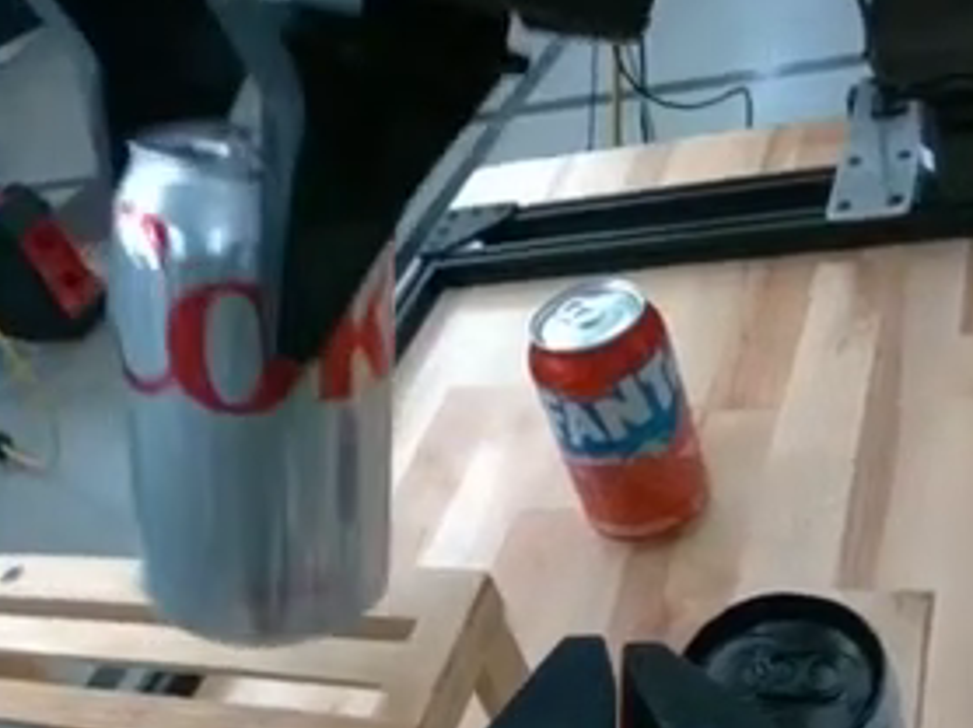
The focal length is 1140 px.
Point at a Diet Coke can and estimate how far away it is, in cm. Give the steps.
Location: (257, 428)
Edges: (250, 141), (250, 642)
Size in pixels = 642 - 141 = 501 px
Real size: about 11.8 cm
Distance from the camera = focal length * real size / size in pixels = 1140 * 11.8 / 501 = 26.9 cm
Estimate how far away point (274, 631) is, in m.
0.280
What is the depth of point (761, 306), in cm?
68.9
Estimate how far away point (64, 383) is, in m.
2.843
